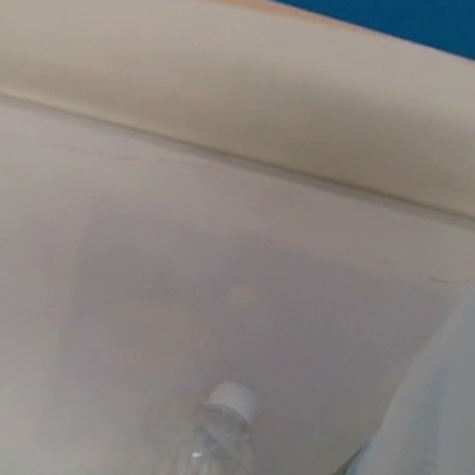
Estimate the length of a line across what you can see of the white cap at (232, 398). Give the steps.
Physical size: about 2.7 cm
Opposite edges: (212, 390), (255, 409)
Size in pixels = sqrt((255 - 212)^2 + (409 - 390)^2) = 47 px
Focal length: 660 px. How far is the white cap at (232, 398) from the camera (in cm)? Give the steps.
Depth = focal length * physical size / size in pixels = 660 * 2.7 / 47 = 37.9 cm
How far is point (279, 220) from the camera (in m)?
0.52
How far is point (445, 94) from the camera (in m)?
0.50
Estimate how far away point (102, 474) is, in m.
0.37
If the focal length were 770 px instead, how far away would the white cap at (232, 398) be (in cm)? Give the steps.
Depth = focal length * physical size / size in pixels = 770 * 2.7 / 47 = 44.2 cm
